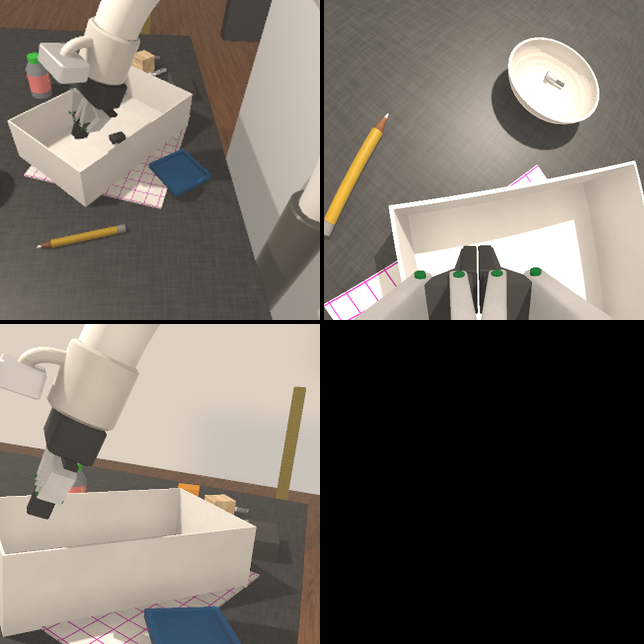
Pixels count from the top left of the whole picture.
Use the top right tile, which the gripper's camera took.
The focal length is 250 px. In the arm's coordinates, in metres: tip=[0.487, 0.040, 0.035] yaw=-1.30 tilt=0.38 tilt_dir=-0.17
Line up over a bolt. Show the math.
Bolt: at (553, 79)
Spot straight below the gripper: (458, 247)
Offset right in the picture ≈ 0.118 m
Offset up in the picture ≈ 0.184 m
Picture right, in the arm's axes = (cos(yaw), sin(yaw)) = (cos(-1.30), sin(-1.30)) = (0.267, -0.964)
Picture up, in the arm's axes = (-sin(yaw), cos(yaw)) = (0.964, 0.267)
Move = offset right × picture right + offset up × picture up = 0.118 × (0.267, -0.964) + 0.184 × (0.964, 0.267) = (0.209, -0.065) m
New position = tip + move = (0.487, 0.040) + (0.209, -0.065) = (0.696, -0.025) m
Distance to move = √(0.209² + (-0.065)²) = 0.219 m
Lined up before the move (within 0.02 m)? 0.219 ≥ 0.02, so no
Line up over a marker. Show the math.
Marker: at (351, 178)
Spot straight below the gripper: (458, 247)
Offset right in the picture ≈ -0.101 m
Offset up in the picture ≈ 0.063 m
Picture right, in the arm's axes = (cos(yaw), sin(yaw)) = (cos(-1.30), sin(-1.30)) = (0.267, -0.964)
Picture up, in the arm's axes = (-sin(yaw), cos(yaw)) = (0.964, 0.267)
Move = offset right × picture right + offset up × picture up = -0.101 × (0.267, -0.964) + 0.063 × (0.964, 0.267) = (0.034, 0.114) m
New position = tip + move = (0.487, 0.040) + (0.034, 0.114) = (0.521, 0.154) m
Distance to move = √(0.034² + 0.114²) = 0.119 m
Lined up before the move (within 0.02 m)? 0.119 ≥ 0.02, so no
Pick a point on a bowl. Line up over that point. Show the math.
Bowl: at (548, 93)
Spot straight below the gripper: (458, 247)
Offset right in the picture ≈ 0.111 m
Offset up in the picture ≈ 0.168 m
Picture right, in the arm's axes = (cos(yaw), sin(yaw)) = (cos(-1.30), sin(-1.30)) = (0.267, -0.964)
Picture up, in the arm's axes = (-sin(yaw), cos(yaw)) = (0.964, 0.267)
Move = offset right × picture right + offset up × picture up = 0.111 × (0.267, -0.964) + 0.168 × (0.964, 0.267) = (0.192, -0.062) m
New position = tip + move = (0.487, 0.040) + (0.192, -0.062) = (0.679, -0.022) m
Distance to move = √(0.192² + (-0.062)²) = 0.202 m
Lined up before the move (within 0.02 m)? 0.202 ≥ 0.02, so no
